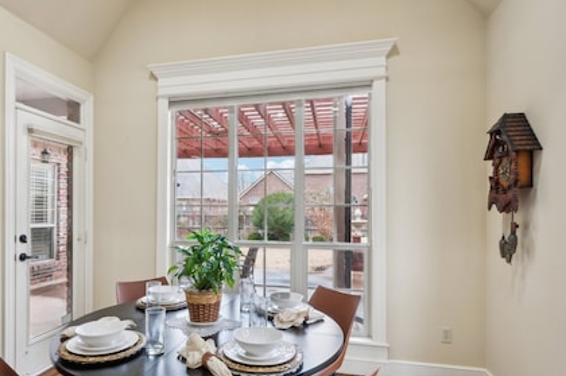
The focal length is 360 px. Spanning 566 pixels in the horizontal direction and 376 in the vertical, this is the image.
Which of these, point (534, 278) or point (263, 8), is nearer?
point (534, 278)

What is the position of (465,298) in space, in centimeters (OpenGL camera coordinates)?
(135, -84, -282)

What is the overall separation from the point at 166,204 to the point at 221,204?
1.66 ft

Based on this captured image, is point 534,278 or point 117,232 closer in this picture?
point 534,278

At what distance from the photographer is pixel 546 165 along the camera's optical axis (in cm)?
211

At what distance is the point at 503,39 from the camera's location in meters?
2.63

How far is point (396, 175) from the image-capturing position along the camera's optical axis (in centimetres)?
294

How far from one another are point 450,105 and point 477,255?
3.73ft

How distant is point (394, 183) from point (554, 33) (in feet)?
4.19

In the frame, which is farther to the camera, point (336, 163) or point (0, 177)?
point (336, 163)

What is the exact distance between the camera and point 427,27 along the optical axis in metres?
2.96

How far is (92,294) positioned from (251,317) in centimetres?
220

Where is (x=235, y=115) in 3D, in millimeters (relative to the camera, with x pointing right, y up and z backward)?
(-443, 639, -3244)

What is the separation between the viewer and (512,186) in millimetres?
2221

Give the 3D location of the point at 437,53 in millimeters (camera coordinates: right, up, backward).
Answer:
(1148, 1011, -2943)

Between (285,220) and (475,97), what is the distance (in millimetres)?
1710

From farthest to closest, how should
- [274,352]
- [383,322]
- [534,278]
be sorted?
1. [383,322]
2. [534,278]
3. [274,352]

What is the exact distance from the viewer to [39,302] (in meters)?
2.71

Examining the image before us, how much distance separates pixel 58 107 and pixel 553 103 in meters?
3.48

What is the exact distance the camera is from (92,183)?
327 centimetres

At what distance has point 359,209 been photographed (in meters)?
3.05

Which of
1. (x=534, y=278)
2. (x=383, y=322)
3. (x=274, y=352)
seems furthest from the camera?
(x=383, y=322)

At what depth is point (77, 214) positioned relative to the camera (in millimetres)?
3146
